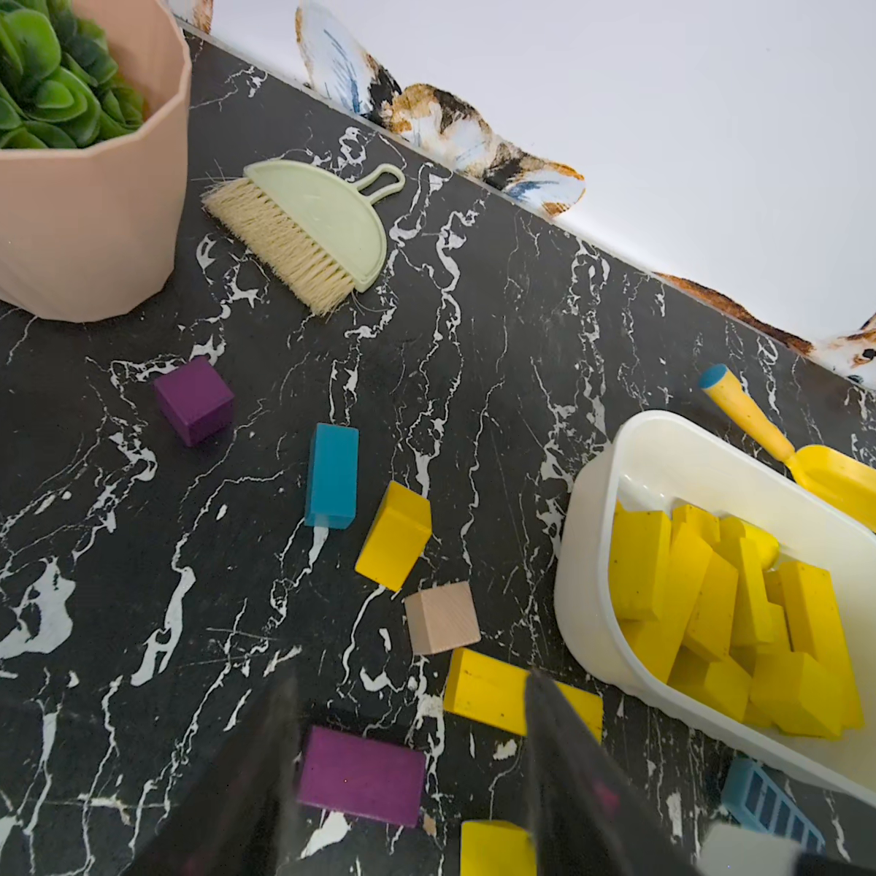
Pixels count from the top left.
How far left or right, up or down, and forward or back must the fingertips move to reach the purple block at (363, 777)? Report lengths in centimetres. No need to be exact. Spell it out.
Two centimetres to the left, fifteen centimetres down, seven centimetres forward

How far off are the gripper fingertips from the yellow building block at (401, 527)? Report lengths in centimetres. No need to be exact. Spell it out.
Eighteen centimetres

Robot self-check: advance 9.4 centimetres in gripper direction; still short of the small yellow block at (640, 542)?
Yep

Does reaching the small yellow block at (640, 542) mean moving the hand left or right?
Right

